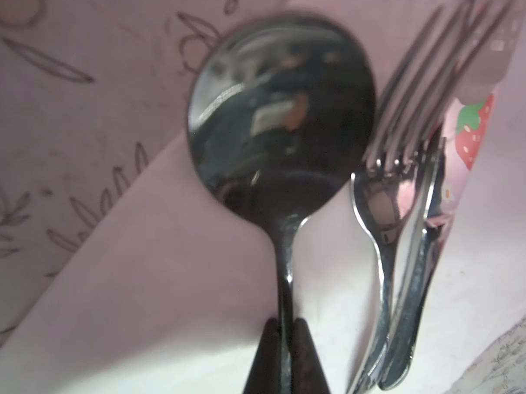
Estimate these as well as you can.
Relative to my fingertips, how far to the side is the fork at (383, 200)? 27 mm to the right.
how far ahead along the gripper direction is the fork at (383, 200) 6 mm.
